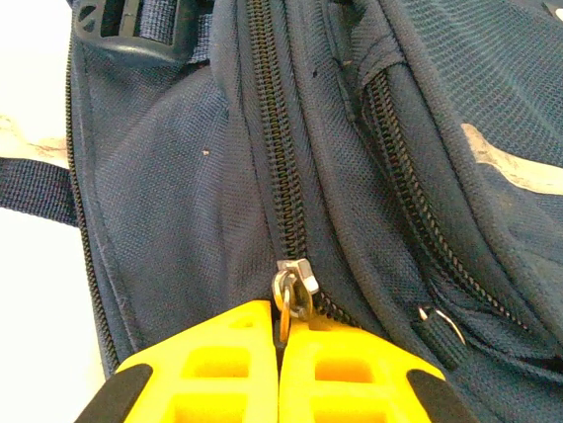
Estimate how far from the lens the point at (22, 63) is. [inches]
6.3 in

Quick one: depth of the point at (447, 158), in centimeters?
8.8 cm

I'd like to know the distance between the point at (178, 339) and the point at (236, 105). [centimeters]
6.1 cm

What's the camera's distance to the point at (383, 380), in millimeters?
61 mm

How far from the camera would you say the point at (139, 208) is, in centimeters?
12.0 cm

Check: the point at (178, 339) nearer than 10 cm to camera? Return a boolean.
True

